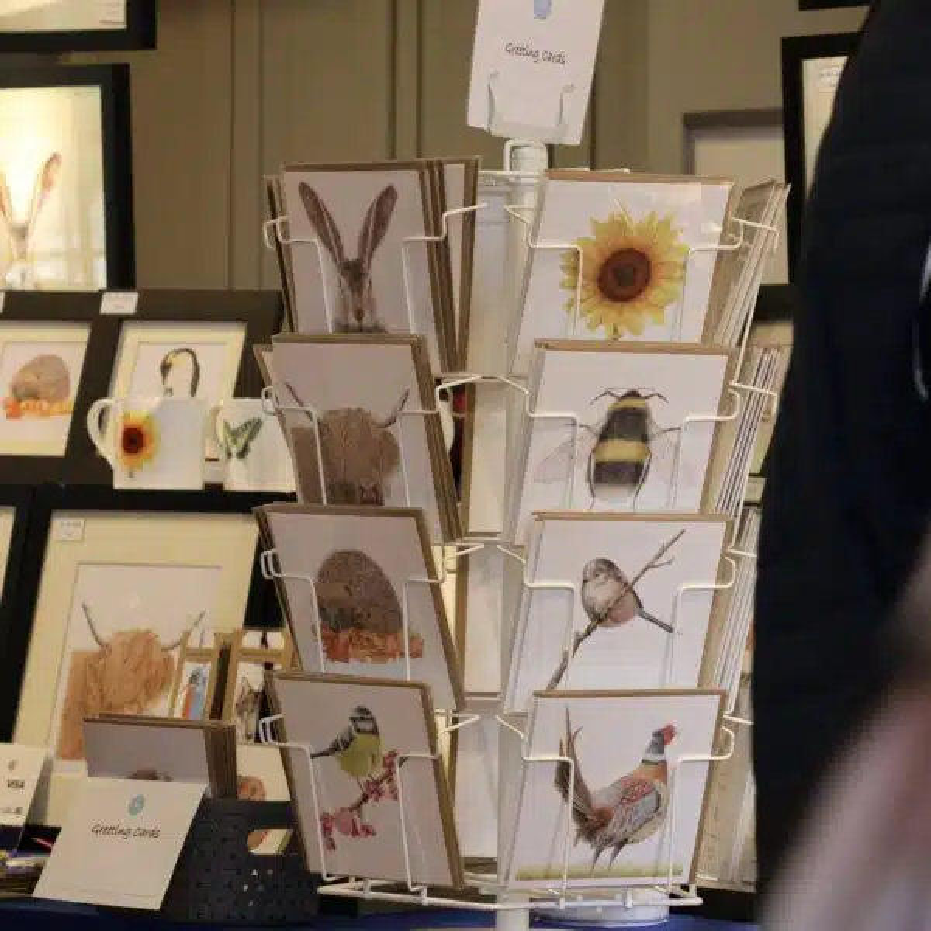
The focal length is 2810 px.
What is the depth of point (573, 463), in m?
2.151
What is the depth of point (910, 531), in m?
1.241
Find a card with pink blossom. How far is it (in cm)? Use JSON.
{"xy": [366, 778], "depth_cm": 222.7}
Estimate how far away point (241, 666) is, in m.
2.559
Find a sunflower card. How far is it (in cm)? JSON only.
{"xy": [621, 259], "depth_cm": 216.2}
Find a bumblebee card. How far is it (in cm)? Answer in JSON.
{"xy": [616, 429], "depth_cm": 215.1}
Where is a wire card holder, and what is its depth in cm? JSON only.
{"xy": [487, 882], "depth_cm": 219.9}
